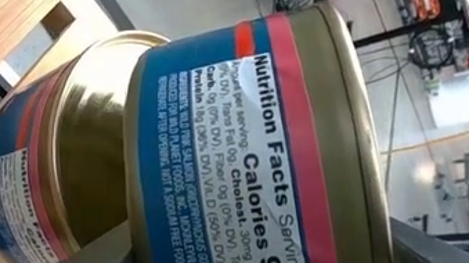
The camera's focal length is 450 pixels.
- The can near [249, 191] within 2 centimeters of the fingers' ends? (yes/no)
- No
